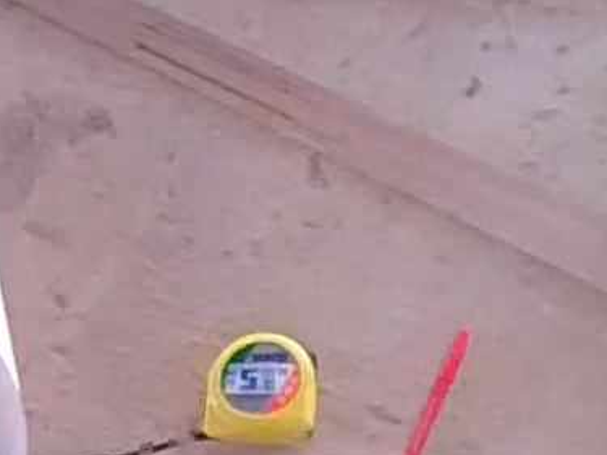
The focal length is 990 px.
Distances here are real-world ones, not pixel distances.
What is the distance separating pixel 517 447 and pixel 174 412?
0.702 ft

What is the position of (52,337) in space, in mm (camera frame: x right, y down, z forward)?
(-164, 72, 687)

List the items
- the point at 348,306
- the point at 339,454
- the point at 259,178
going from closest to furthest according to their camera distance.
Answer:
the point at 339,454, the point at 348,306, the point at 259,178

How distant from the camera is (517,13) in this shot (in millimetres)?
851

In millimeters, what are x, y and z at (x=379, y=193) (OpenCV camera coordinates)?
(57, -25, 738)

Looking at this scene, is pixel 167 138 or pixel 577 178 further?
pixel 167 138

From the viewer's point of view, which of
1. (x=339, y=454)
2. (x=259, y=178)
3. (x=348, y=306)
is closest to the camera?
(x=339, y=454)

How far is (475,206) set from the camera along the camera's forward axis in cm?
71.8

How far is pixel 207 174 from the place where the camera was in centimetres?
77.2

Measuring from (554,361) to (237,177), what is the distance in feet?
0.905

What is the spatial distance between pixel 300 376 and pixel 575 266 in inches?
8.47

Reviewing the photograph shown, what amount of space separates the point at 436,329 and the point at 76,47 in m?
0.419

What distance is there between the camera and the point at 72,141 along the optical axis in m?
0.813

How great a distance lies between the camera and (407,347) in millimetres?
658

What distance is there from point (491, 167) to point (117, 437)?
1.066 feet

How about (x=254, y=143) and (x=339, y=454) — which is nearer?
(x=339, y=454)

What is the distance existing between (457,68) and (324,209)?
0.583 feet

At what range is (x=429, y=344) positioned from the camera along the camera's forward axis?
65.8 centimetres

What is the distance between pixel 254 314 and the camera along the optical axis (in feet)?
2.253

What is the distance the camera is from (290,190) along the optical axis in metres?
0.748

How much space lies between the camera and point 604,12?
843mm

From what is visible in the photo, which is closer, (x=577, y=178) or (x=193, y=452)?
(x=193, y=452)

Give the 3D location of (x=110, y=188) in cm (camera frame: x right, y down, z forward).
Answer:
(-14.4, -3.0, 76.8)
